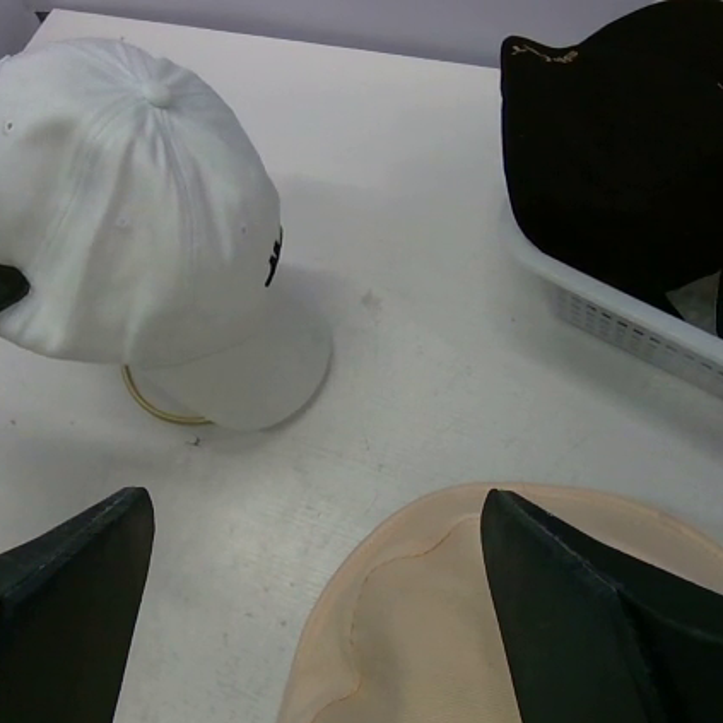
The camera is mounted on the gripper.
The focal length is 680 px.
Which way, right or left, should the black bucket hat near [645, 132] be pushed, as seen from the camera, to bring it to the middle of the picture?
a) right
b) left

b) left

Under the convention that brightness falls off with distance from the lens in a depth image, which object shows up more dimly, the black bucket hat near [645, 132] or the tan hat near [400, 718]?
a) the tan hat
b) the black bucket hat

b) the black bucket hat

If the photo were rotated 180 degrees, would the tan hat near [400, 718] be to the left or right of the black bucket hat near [645, 132]?
a) left
b) right

b) right

If depth keying removed only the more distant of the black bucket hat near [645, 132] and the tan hat near [400, 718], would the tan hat near [400, 718] disappear from the picture?
a) yes
b) no

b) no

